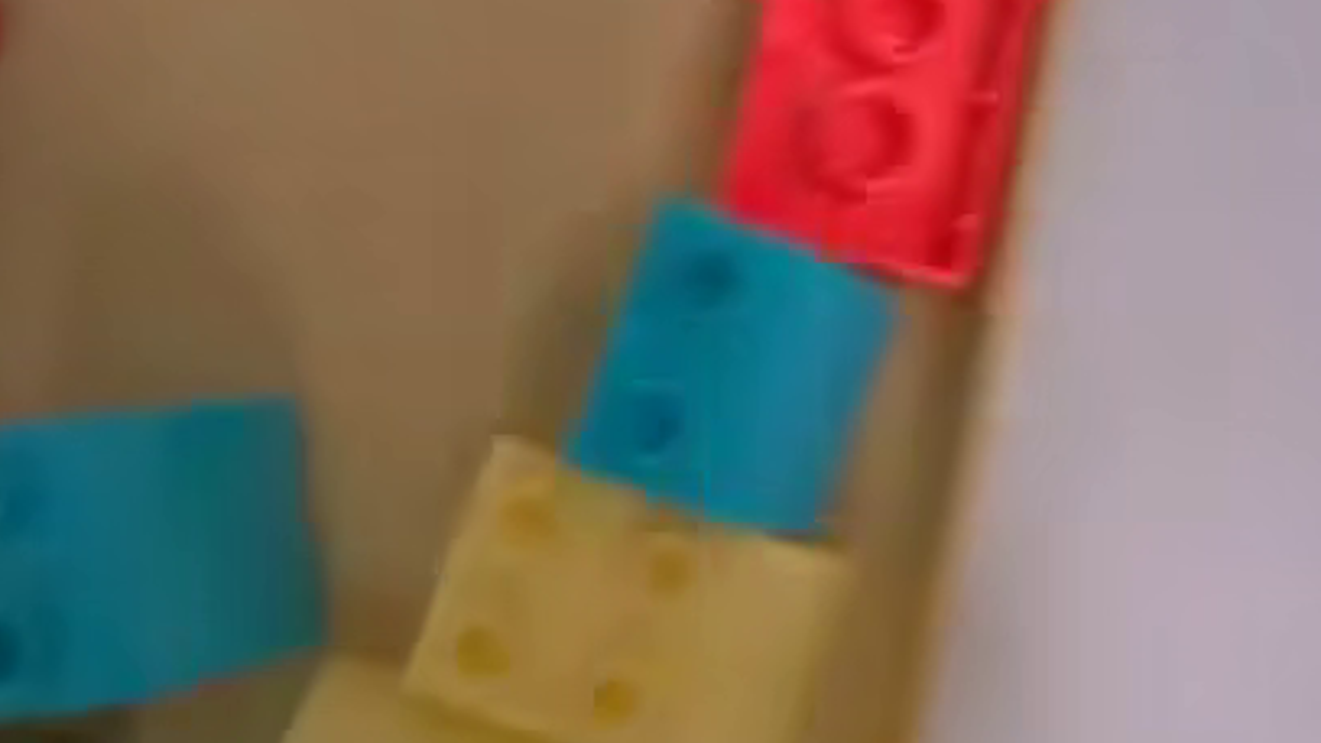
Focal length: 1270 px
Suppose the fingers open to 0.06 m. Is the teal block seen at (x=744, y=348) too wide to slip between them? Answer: no
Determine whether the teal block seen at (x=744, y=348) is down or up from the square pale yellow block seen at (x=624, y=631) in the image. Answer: up
